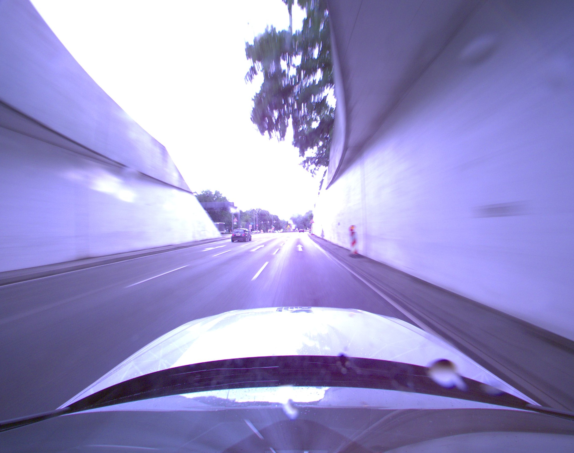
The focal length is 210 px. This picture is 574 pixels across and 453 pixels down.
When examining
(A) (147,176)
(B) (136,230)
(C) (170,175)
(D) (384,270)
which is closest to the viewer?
(D) (384,270)

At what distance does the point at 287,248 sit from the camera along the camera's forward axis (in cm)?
1497

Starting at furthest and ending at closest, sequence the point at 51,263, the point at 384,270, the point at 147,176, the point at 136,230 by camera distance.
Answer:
the point at 147,176
the point at 136,230
the point at 51,263
the point at 384,270

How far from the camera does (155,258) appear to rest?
10.0m

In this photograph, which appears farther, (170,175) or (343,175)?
(170,175)

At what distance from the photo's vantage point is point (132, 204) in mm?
13104

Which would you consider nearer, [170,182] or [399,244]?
[399,244]

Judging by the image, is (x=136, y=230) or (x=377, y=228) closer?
(x=377, y=228)

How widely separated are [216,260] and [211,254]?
2069 millimetres

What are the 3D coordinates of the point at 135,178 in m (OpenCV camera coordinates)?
(-9.67, -2.86, 13.35)

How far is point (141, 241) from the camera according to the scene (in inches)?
545

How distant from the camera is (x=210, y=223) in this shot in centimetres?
2598

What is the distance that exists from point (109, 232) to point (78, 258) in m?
2.61

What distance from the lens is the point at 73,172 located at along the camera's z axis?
31.2ft

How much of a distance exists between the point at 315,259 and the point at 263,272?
3.67 m

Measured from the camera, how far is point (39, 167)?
8.23 meters

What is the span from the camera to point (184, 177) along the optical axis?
761 inches

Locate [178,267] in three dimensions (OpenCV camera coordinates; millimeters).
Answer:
(-4115, 1535, 7878)

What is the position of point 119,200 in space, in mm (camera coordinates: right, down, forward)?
(-9680, -1355, 12151)

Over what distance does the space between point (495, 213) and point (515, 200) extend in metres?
0.35

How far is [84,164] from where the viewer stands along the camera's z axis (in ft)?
32.9

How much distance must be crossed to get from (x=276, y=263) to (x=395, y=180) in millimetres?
5296

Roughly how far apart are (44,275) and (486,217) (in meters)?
11.3
